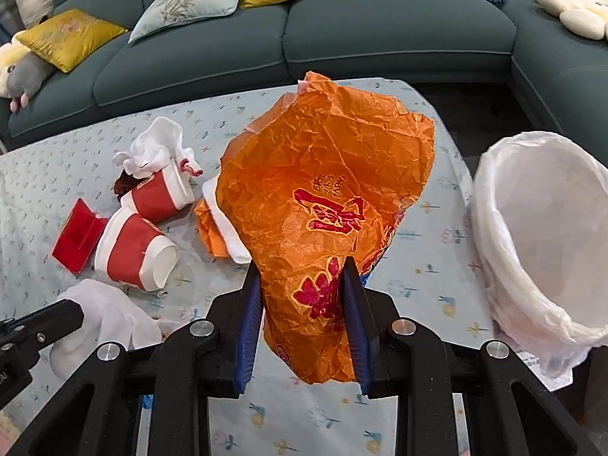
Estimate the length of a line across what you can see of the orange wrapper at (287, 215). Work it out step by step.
Actual size ≈ 7.3 cm
Endpoints: (217, 190), (382, 251)
Size in pixels = √((382 - 217)² + (251 - 190)²) = 176 px
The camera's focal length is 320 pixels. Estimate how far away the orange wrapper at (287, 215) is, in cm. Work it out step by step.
Depth = focal length · actual size / size in pixels = 320 · 7.3 / 176 = 13.3 cm
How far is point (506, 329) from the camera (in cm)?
22.6
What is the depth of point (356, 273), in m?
0.106
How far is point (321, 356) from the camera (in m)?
0.105
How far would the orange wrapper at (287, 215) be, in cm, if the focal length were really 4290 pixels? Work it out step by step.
Depth = focal length · actual size / size in pixels = 4290 · 7.3 / 176 = 177.9 cm
